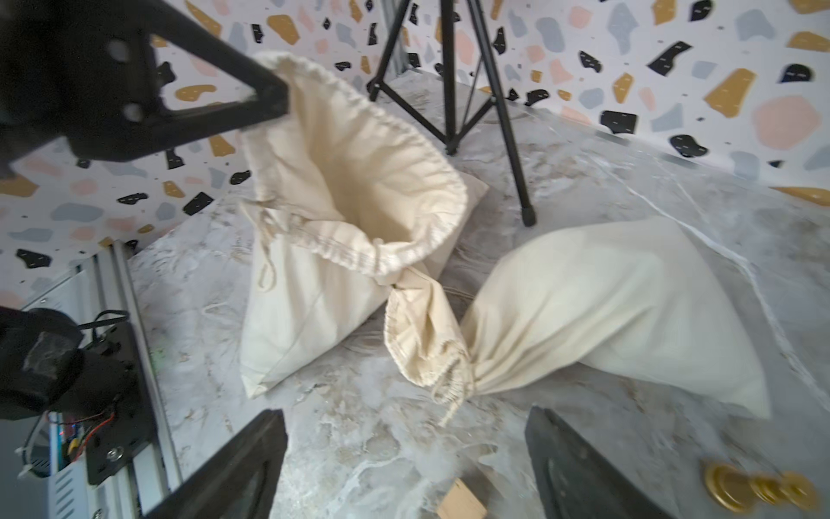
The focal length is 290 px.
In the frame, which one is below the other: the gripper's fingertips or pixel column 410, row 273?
the gripper's fingertips
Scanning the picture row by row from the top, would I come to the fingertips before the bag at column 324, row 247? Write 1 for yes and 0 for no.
0
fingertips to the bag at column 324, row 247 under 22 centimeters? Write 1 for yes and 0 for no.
1
